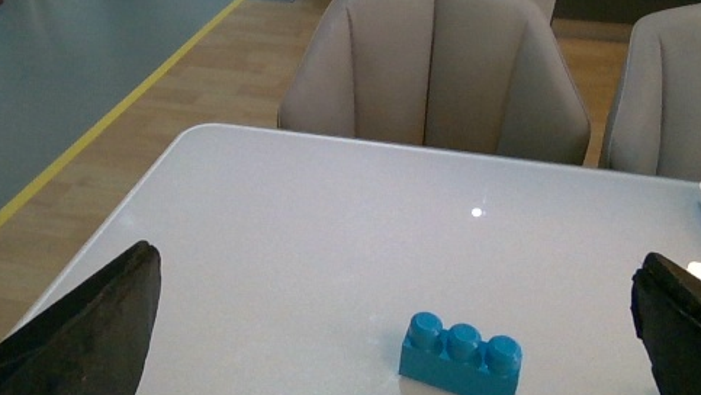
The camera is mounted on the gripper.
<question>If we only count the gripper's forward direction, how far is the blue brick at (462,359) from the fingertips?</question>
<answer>Looks like 22.8 centimeters.</answer>
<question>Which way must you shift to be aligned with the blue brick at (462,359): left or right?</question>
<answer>The blue brick at (462,359)? right.</answer>
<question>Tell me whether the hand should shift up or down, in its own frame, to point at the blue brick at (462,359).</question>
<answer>It's down in the gripper's frame.</answer>
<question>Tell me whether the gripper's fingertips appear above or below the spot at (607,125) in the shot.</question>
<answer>The gripper's fingertips appear below the spot at (607,125) in the shot.</answer>
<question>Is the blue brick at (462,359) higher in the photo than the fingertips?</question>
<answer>No.</answer>
